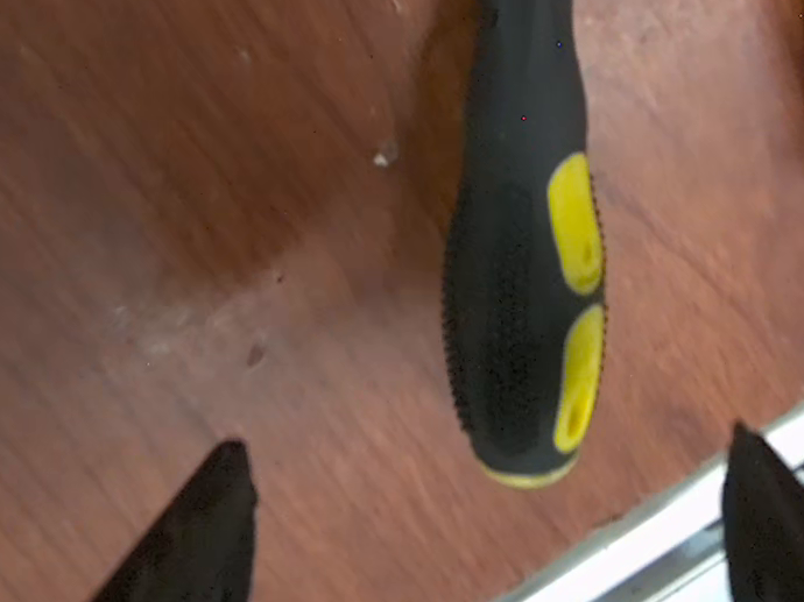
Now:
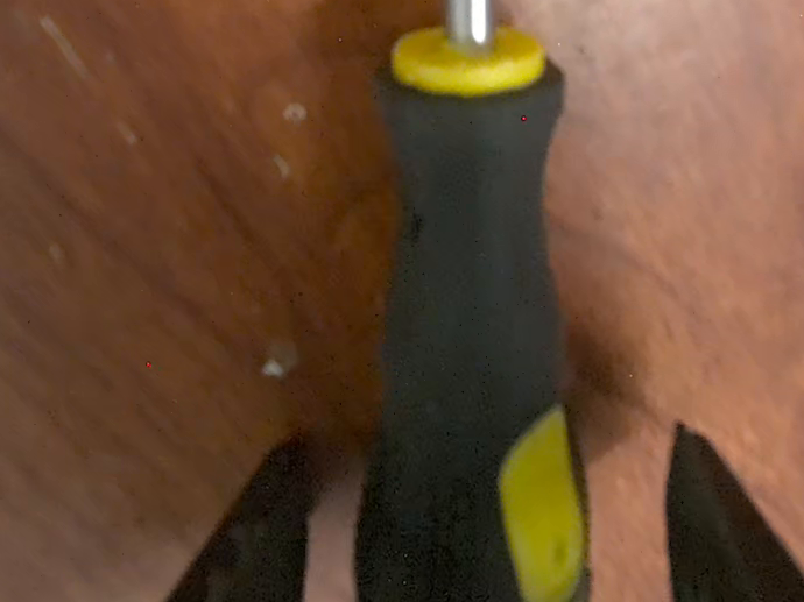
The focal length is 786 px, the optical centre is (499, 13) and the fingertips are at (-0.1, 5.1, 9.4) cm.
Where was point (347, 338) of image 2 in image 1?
[433, 138]
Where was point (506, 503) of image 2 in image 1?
[552, 208]
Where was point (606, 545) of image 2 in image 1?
[616, 338]
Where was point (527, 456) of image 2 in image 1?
[564, 181]
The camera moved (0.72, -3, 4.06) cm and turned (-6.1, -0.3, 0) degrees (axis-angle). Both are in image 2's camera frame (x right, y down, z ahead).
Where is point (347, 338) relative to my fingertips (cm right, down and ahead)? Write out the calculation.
Same point in image 1: (433, 138)
Lens distortion: small
Without the rotation = (433, 138) rotated by (6.1, 0.3, 0) degrees = (438, 53)
Parallax in y = 53 − 338 = -285 px
Pixels from centre = 53 − 13 = 40 px
Depth = (focal length × move down − pixels from centre × move ahead) ÷ parallax = (786 × (-3) − 40 × 4.06) ÷ (-285) = (-2358 − 162.4) ÷ (-285) = -2520.4 ÷ (-285) = 8.8 cm
Right of the camera ≈ -1.7 cm
Down from the camera ≈ 3.4 cm
Offset = (right, down, depth) − fingertips = (-1.7, 3.4, 8.8) − (-0.1, 5.1, 9.4) = (-1.6, -1.7, -0.6) cm
Would the fingertips close on that exact spot? maybe
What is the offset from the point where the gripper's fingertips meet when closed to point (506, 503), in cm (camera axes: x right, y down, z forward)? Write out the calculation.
Same point in image 1: (552, 208)
Lens distortion: small
Without the rotation = (552, 208) rotated by (6.1, 0.3, 0) degrees = (555, 121)
Parallax in y = 121 − 503 = -382 px
Pixels from centre = 121 − 13 = 108 px
Depth = (focal length × move down − pixels from centre × move ahead) ÷ parallax = (786 × (-3) − 108 × 4.06) ÷ (-382) = (-2358 − 438.48) ÷ (-382) = -2796.48 ÷ (-382) = 7.3 cm
Right of the camera ≈ 0.1 cm
Down from the camera ≈ 4.3 cm
Offset = (right, down, depth) − fingertips = (0.1, 4.3, 7.3) − (-0.1, 5.1, 9.4) = (0.2, -0.8, -2.1) cm
Would the fingertips close on that exact spot? maybe
